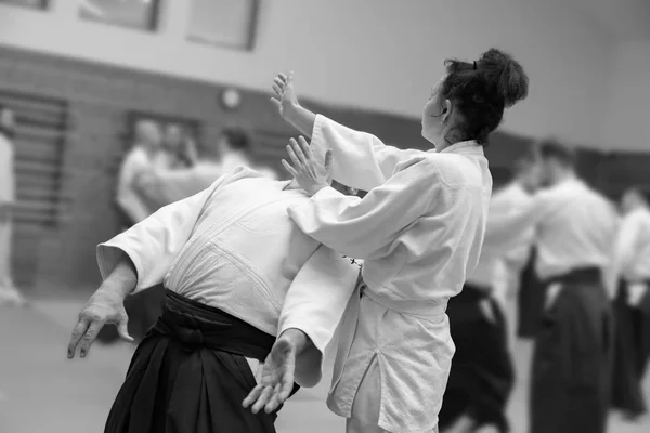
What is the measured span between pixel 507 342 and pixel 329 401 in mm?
1821

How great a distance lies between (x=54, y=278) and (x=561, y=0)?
334 centimetres

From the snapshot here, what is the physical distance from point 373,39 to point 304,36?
0.36 metres

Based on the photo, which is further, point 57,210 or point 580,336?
point 57,210

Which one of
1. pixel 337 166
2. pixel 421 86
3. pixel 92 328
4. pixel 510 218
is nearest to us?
pixel 92 328

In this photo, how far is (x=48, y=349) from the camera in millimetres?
3908

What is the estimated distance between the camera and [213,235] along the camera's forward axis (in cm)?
135

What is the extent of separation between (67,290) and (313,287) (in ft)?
11.2

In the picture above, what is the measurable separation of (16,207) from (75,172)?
1.25 ft

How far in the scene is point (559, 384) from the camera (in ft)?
10.5

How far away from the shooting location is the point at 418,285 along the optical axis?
1.35m

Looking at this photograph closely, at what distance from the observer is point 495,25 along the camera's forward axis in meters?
4.24

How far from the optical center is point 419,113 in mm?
3982

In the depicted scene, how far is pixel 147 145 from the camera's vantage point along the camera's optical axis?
176 inches

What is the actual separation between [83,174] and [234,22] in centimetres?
132

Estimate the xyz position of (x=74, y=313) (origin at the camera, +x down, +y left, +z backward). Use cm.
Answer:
(54, 141, -437)

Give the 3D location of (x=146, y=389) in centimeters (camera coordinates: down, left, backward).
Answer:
(30, 31, -134)

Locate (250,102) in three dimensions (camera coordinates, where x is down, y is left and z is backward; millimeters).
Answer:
(-656, 426, -4477)

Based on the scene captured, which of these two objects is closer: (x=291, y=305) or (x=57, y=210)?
(x=291, y=305)

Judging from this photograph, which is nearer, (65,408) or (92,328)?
(92,328)

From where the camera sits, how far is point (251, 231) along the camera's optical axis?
1.35m

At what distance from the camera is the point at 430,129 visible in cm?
143

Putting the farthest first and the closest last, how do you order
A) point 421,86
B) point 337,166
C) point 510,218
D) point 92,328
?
point 421,86
point 510,218
point 337,166
point 92,328
